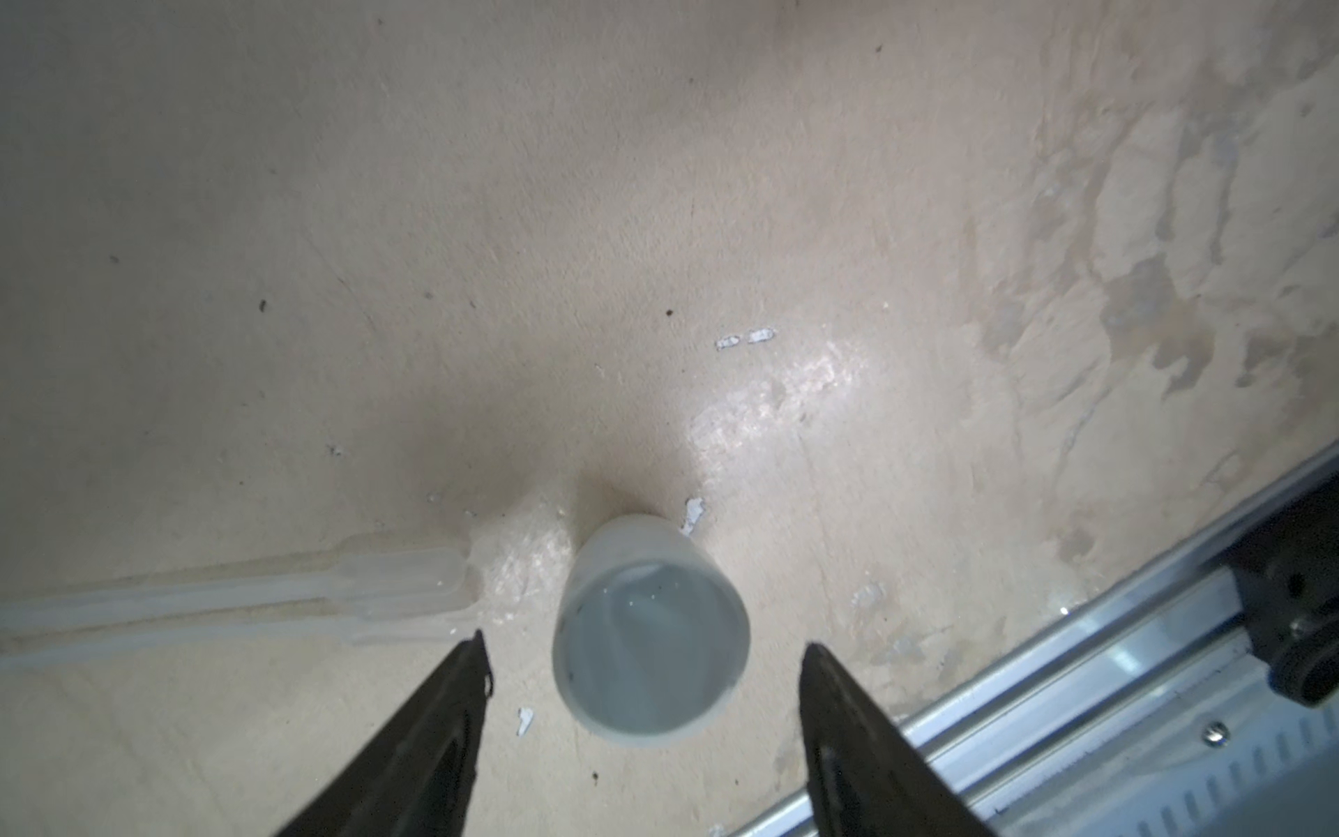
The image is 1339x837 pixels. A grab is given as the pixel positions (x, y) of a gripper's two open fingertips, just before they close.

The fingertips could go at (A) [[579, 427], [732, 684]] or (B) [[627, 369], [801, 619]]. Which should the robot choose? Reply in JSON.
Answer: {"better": "A", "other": "slips"}

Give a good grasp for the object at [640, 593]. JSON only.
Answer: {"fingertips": [[518, 611], [752, 550]]}

